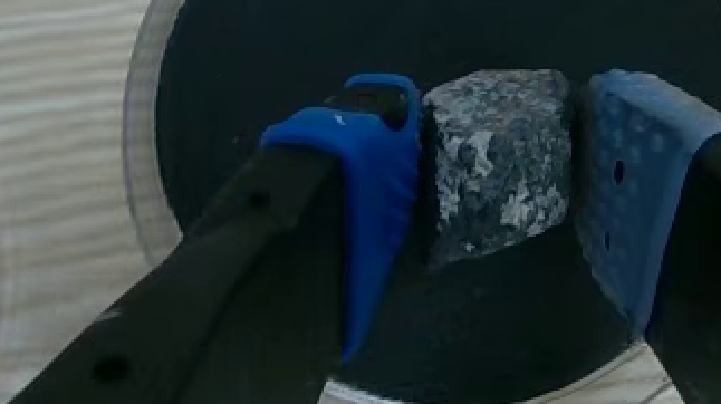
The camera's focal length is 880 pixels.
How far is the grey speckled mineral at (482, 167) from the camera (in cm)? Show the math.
True size ≈ 2.3 cm
Edges: (427, 169), (569, 164)
Size in the image = sqrt((569 - 427)^2 + (169 - 164)^2) = 142 px
Depth = focal length * true size / size in the image = 880 * 2.3 / 142 = 14.3 cm
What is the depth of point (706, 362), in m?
0.11
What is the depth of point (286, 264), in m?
0.10
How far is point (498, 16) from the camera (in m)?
0.13
